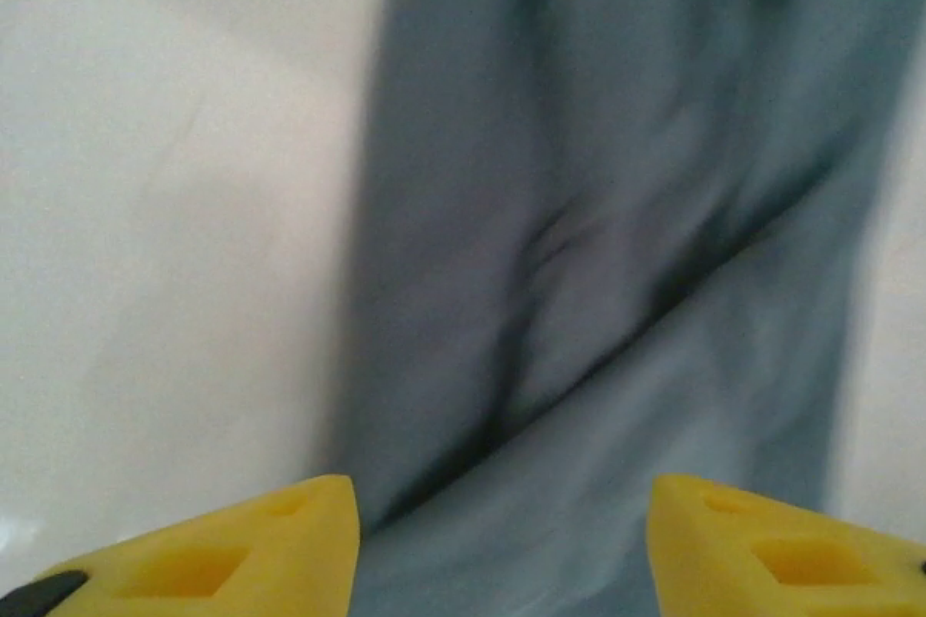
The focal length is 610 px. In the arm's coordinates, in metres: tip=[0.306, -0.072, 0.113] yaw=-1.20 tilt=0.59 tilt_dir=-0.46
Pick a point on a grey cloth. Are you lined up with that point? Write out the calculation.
Grey cloth: at (631, 113)
Going straight down, the gripper lands at: (361, 384)
Gap right in the picture ≈ 0.093 m
Gap up in the picture ≈ 0.084 m
Picture right, in the arm's axes = (cos(yaw), sin(yaw)) = (cos(-1.20), sin(-1.20)) = (0.362, -0.932)
Picture up, in the arm's axes = (-sin(yaw), cos(yaw)) = (0.932, 0.362)
Move = gap right · picture right + gap up · picture up = 0.093 · (0.362, -0.932) + 0.084 · (0.932, 0.362) = (0.112, -0.056) m
New position = tip + move = (0.306, -0.072) + (0.112, -0.056) = (0.418, -0.128) m
Length of the move = √(0.112² + (-0.056)²) = 0.125 m
Lined up (within 0.02 m)? 0.125 ≥ 0.02, so no
